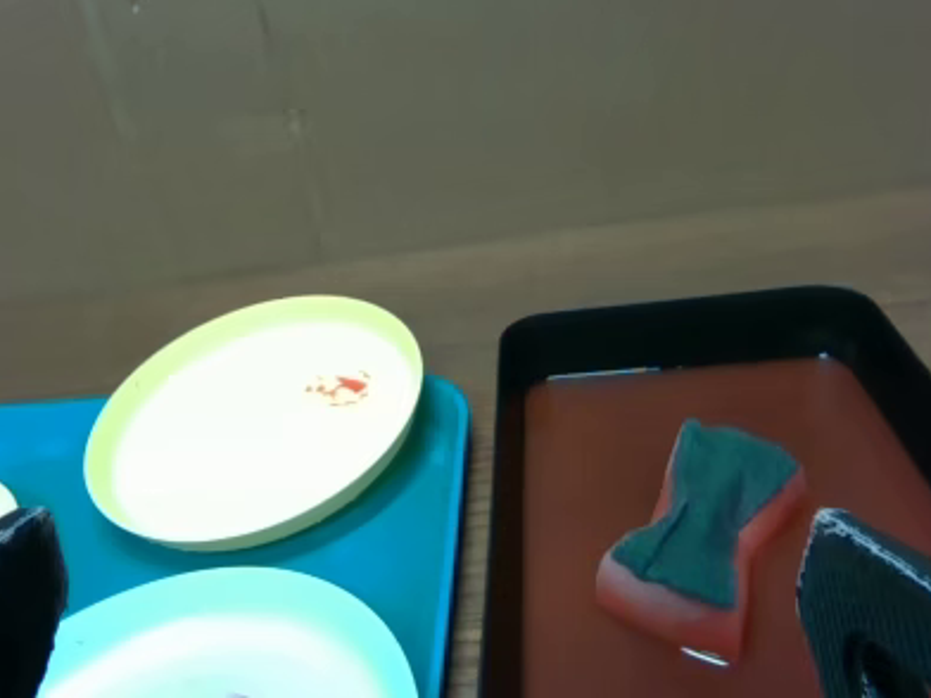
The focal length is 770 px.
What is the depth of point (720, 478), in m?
0.310
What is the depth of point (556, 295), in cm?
53.7
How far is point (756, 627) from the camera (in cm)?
27.6
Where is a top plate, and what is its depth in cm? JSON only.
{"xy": [252, 426], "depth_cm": 43.3}
